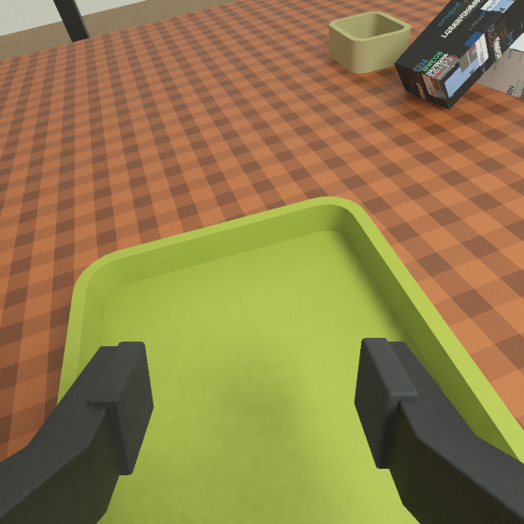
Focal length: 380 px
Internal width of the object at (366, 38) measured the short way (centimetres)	5.3
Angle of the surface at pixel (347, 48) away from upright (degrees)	0
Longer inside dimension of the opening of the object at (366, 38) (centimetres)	7.2
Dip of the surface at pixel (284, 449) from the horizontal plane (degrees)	0
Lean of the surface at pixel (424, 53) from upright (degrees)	58
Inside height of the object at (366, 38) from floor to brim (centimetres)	2.5
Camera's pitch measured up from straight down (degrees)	44
